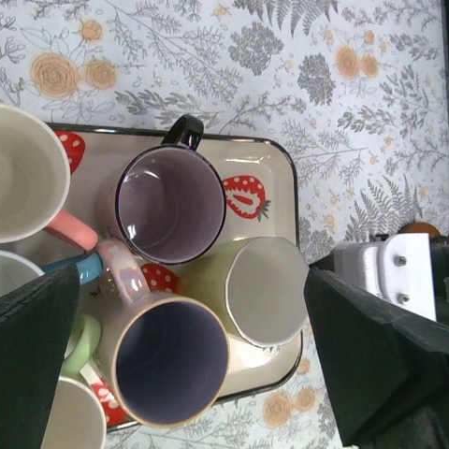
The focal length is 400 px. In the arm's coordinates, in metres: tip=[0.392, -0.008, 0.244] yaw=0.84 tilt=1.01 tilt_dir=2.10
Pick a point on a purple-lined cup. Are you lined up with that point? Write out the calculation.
Purple-lined cup: at (162, 200)
Where the gripper would land if it went straight down: (102, 267)
Error right in the picture: about 0.073 m
Error up in the picture: about 0.058 m
Picture right, in the arm's axes = (cos(yaw), sin(yaw)) = (cos(0.84), sin(0.84)) = (0.667, 0.745)
Picture up, in the arm's axes = (-sin(yaw), cos(yaw)) = (-0.745, 0.667)
Move = error right * picture right + error up * picture up = 0.073 * (0.667, 0.745) + 0.058 * (-0.745, 0.667) = (0.005, 0.093) m
Target = tip + move = (0.392, -0.008) + (0.005, 0.093) = (0.397, 0.085) m
Length of the move = sqrt(0.005^2 + 0.093^2) = 0.093 m
Lined up (within 0.02 m)? 0.093 >= 0.02, so no
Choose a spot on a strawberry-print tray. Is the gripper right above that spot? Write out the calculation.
Strawberry-print tray: at (253, 163)
Where the gripper would land if it went straight down: (102, 267)
Error right in the picture: about 0.178 m
Error up in the picture: about 0.107 m
Picture right, in the arm's axes = (cos(yaw), sin(yaw)) = (cos(0.84), sin(0.84)) = (0.667, 0.745)
Picture up, in the arm's axes = (-sin(yaw), cos(yaw)) = (-0.745, 0.667)
Move = error right * picture right + error up * picture up = 0.178 * (0.667, 0.745) + 0.107 * (-0.745, 0.667) = (0.039, 0.204) m
Target = tip + move = (0.392, -0.008) + (0.039, 0.204) = (0.431, 0.196) m
Length of the move = sqrt(0.039^2 + 0.204^2) = 0.208 m
Lined up (within 0.02 m)? 0.208 >= 0.02, so no
